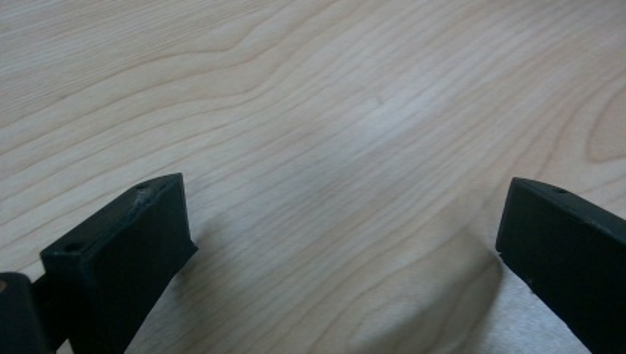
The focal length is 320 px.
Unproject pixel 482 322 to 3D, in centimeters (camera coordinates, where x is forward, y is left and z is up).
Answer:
(9.0, -4.8, -4.1)

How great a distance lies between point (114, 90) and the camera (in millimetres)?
125

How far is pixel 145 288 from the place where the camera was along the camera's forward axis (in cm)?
6.8

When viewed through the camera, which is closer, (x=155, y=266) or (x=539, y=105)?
(x=155, y=266)

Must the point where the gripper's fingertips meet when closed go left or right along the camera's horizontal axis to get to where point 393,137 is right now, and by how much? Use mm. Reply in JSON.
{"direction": "right", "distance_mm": 20}

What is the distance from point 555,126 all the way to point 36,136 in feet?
0.629

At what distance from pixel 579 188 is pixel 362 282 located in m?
0.082

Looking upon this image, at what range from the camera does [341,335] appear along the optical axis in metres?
0.089

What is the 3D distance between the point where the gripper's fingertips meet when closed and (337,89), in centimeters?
4.4

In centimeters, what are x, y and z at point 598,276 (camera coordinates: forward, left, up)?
(6.0, -5.4, -1.9)

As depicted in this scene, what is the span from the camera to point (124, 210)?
66mm

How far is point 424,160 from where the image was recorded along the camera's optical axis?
0.112 meters

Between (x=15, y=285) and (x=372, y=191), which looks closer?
(x=15, y=285)

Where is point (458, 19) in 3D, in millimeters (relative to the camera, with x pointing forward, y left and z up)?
(143, -65, 71)

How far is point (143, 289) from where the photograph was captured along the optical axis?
67 mm

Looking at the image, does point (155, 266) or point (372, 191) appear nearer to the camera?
point (155, 266)

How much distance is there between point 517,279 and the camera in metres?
0.095

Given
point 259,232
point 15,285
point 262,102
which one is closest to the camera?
point 15,285

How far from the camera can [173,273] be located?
0.078m

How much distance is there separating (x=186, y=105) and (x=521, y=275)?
0.395 feet

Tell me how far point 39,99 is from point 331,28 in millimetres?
120

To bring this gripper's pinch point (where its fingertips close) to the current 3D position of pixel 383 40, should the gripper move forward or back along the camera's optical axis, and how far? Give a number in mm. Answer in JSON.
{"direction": "forward", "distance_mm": 24}

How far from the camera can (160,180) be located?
79 millimetres

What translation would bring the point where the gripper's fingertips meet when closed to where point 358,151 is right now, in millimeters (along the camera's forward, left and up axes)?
(0, -6, 17)

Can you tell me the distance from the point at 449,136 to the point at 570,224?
0.186 feet

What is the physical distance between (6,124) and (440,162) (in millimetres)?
159

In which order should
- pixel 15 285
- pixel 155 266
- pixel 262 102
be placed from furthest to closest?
pixel 262 102
pixel 155 266
pixel 15 285
